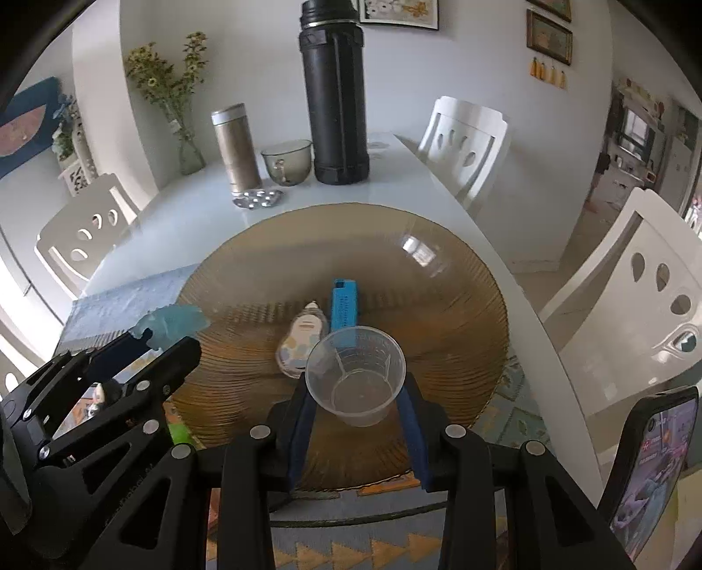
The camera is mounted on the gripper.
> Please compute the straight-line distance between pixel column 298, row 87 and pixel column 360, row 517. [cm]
96.7 cm
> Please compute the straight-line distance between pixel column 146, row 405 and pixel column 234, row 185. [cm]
52.1 cm
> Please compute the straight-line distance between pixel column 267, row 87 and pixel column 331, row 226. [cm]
71.4 cm
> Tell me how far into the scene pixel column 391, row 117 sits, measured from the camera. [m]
0.730 m
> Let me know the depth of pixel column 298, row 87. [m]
0.605 m
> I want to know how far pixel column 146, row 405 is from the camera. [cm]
8.2 cm
